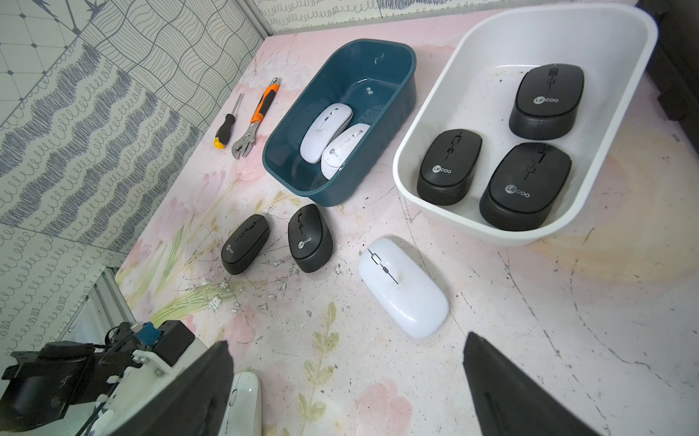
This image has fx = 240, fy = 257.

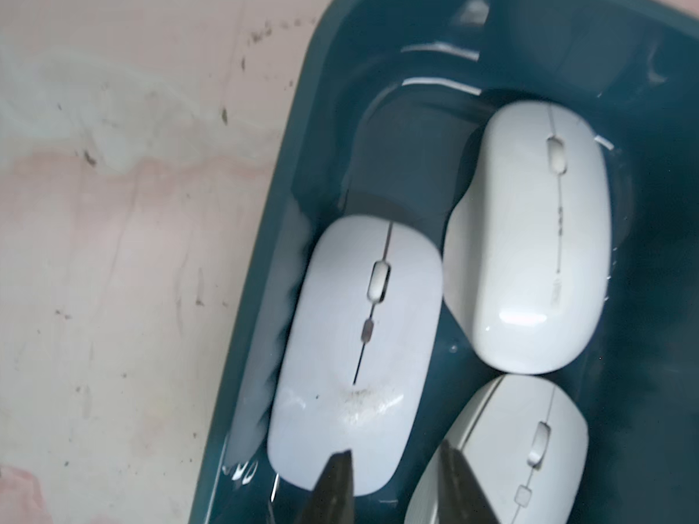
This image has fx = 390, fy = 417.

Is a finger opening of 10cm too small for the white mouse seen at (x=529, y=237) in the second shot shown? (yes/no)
no
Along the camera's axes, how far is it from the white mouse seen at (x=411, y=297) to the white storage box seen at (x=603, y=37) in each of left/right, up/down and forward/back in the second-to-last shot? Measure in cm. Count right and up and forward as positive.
[19.0, 24.4, -0.7]
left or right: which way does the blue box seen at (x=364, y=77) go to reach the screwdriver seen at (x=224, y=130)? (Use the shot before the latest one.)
left
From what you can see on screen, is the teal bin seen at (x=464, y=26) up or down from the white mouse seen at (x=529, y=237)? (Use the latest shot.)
up
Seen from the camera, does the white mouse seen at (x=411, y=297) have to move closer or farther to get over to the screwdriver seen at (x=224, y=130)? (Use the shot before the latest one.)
farther
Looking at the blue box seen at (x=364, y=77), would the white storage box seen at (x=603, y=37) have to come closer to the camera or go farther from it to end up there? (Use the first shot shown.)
farther
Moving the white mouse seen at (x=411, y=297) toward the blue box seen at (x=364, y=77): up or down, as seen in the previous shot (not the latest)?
up
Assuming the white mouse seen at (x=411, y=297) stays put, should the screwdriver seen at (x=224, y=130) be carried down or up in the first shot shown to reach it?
down
